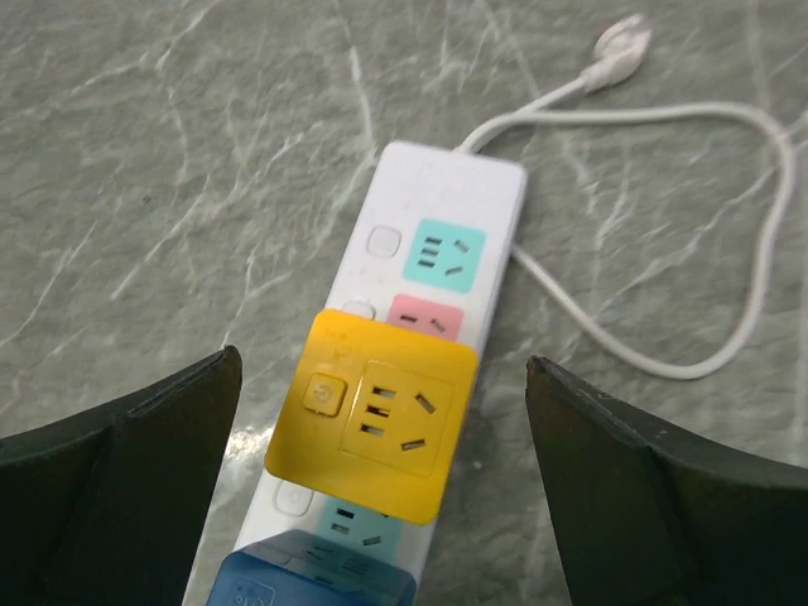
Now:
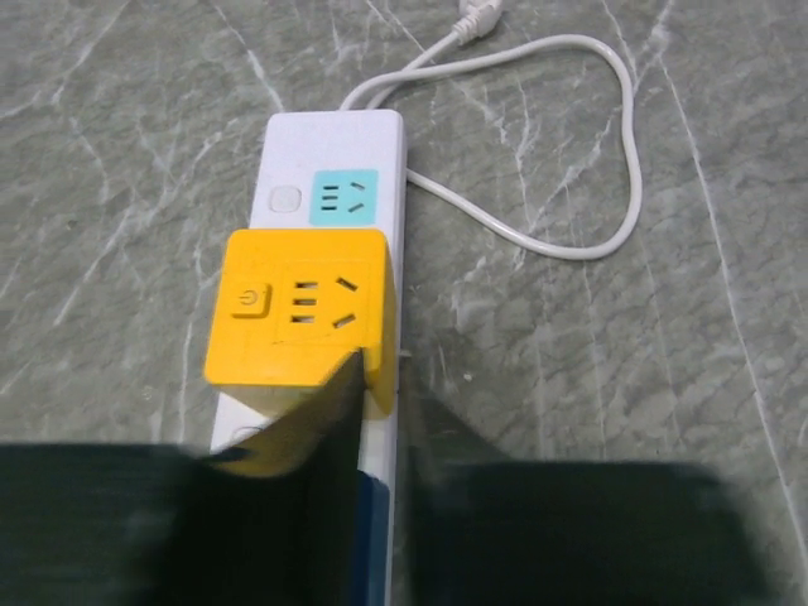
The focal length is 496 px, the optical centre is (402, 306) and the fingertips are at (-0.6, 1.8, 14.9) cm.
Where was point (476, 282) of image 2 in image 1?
[515, 365]
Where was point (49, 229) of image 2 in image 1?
[126, 200]
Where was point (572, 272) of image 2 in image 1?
[621, 381]
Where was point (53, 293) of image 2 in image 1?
[116, 266]
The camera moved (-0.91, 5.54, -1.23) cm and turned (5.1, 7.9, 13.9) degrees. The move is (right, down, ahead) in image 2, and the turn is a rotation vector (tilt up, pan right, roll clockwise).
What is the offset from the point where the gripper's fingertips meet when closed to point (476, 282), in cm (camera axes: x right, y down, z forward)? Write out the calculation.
Match in image 1: (515, 365)
Lens distortion: small
Without the rotation = (515, 365) rotated by (-5.1, -7.9, -13.9) degrees = (462, 388)
Shift in y = 388 - 282 = 106 px
Pixels from centre = 388 - 306 = 82 px
Depth = (focal length * move down - pixels from centre * move ahead) / shift = (496 * 5.54 - 82 * (-1.23)) / 106 = (2747.84 - (-100.86)) / 106 = 2848.7 / 106 = 26.9 cm
Right of the camera = (x - centre x) * depth / focal length = (476 - 402) * 26.9 / 496 = 4.0 cm
Down from the camera = (y - centre y) * depth / focal length = (282 - 306) * 26.9 / 496 = -1.3 cm
Offset = (right, down, depth) - fingertips = (4.0, -1.3, 26.9) - (-0.6, 1.8, 14.9) = (4.6, -3.1, 12.0) cm
Between the fingers? no
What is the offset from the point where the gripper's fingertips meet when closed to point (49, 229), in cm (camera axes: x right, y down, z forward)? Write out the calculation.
Match in image 1: (126, 200)
Lens distortion: small
Without the rotation = (126, 200) rotated by (-5.1, -7.9, -13.9) degrees = (18, 321)
Shift in y = 321 - 229 = 92 px
Pixels from centre = 321 - 306 = 15 px
Depth = (focal length * move down - pixels from centre * move ahead) / shift = (496 * 5.54 - 15 * (-1.23)) / 92 = (2747.84 - (-18.45)) / 92 = 2766.29 / 92 = 30.1 cm
Right of the camera ≈ -21.7 cm
Down from the camera ≈ -4.7 cm
Offset = (right, down, depth) - fingertips = (-21.7, -4.7, 30.1) - (-0.6, 1.8, 14.9) = (-21.1, -6.5, 15.2) cm
Between the fingers? no
